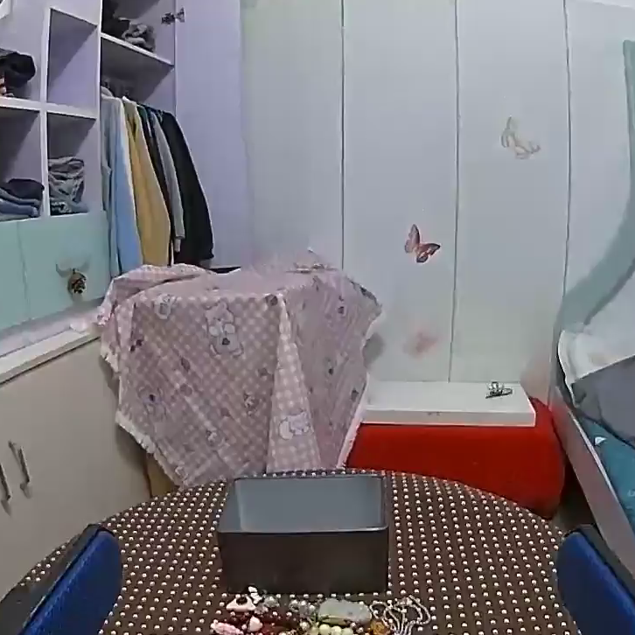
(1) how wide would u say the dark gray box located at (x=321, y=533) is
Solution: Roughly 137 millimeters.
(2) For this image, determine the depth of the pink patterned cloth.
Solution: Roughly 1249 millimeters.
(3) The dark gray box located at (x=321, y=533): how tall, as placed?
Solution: Roughly 67 millimeters.
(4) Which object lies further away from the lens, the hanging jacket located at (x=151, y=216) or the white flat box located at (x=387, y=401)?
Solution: The white flat box.
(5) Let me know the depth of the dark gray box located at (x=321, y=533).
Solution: Roughly 417 millimeters.
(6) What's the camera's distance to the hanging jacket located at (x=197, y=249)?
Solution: Roughly 1708 millimeters.
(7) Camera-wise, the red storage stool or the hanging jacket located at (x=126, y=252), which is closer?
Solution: The hanging jacket.
